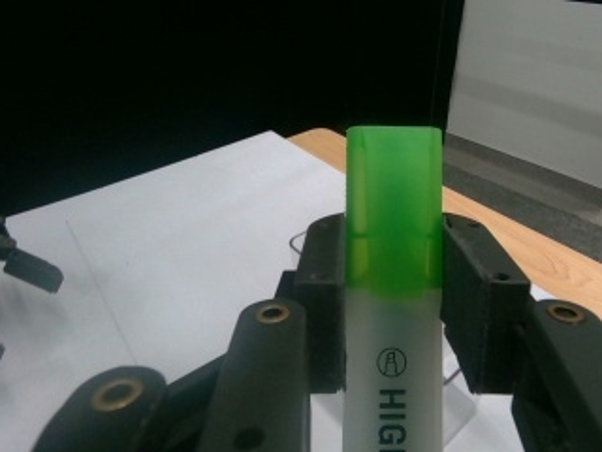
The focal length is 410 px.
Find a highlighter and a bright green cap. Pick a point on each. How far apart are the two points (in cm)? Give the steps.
Highlighter: pixel (392, 294), depth ~ 9.3 cm
Bright green cap: pixel (394, 223), depth ~ 9.3 cm
Difference across the image ~ 1.6 cm
Depth difference = 9.3 - 9.3 = 0.0 cm
Distance = sqrt(difference across the image**2 + depth difference**2) = sqrt(1.6**2 + 0.0**2) = 1.6 cm
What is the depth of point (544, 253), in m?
0.430
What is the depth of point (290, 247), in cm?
41.4
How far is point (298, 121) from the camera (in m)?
1.314
